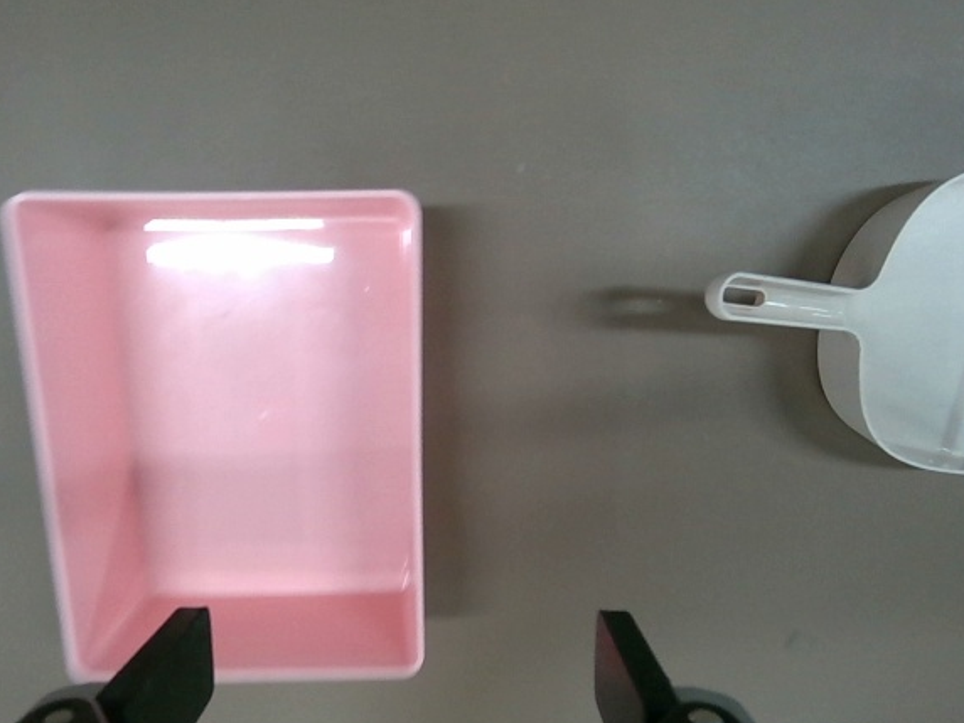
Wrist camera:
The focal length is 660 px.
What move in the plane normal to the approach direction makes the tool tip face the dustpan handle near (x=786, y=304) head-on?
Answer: It needs 23.7 centimetres to the right and 10.3 centimetres up.
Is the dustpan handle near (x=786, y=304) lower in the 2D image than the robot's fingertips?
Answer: No.
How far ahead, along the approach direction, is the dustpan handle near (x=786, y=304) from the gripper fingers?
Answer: It's 28.0 centimetres.
